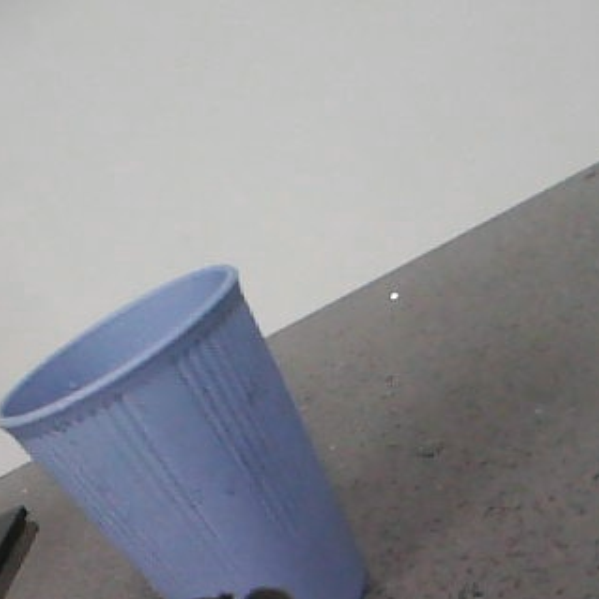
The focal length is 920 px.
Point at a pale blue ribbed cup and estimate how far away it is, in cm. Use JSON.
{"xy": [162, 417], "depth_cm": 23.6}
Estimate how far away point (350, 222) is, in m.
0.561
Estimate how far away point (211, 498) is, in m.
0.247
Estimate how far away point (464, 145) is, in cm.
54.0
